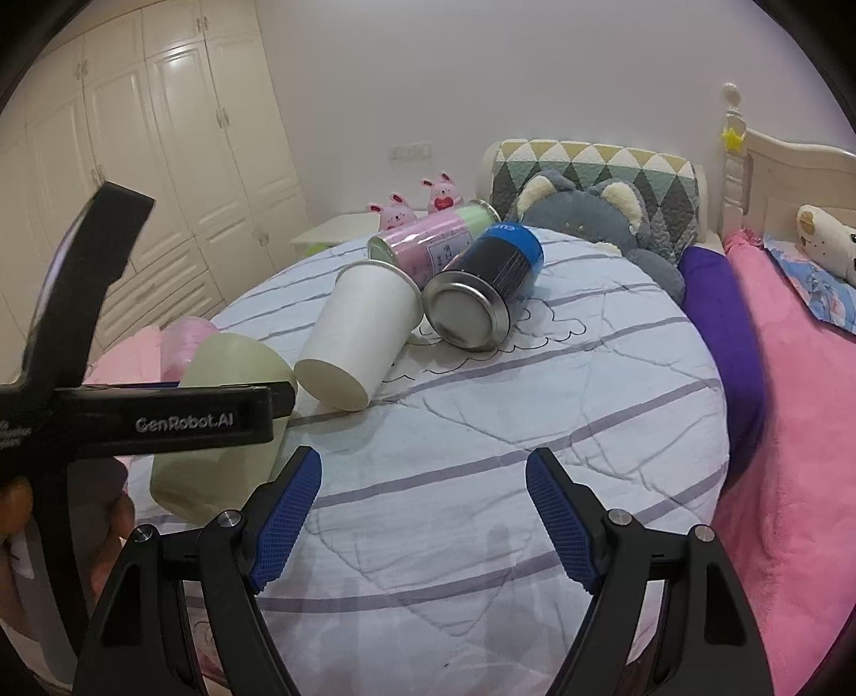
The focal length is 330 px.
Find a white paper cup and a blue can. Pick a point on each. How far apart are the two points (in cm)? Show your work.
White paper cup: at (373, 310), depth ≈ 20.4 cm
Blue can: at (474, 303), depth ≈ 20.1 cm
Offset across the image ≈ 6.3 cm
Depth offset = 20.4 − 20.1 = 0.3 cm
Distance = √(offset across the image² + depth offset²) = √(6.3² + 0.3²) = 6.3 cm
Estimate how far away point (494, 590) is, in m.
0.11
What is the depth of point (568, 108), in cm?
74.6
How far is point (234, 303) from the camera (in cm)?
39.9
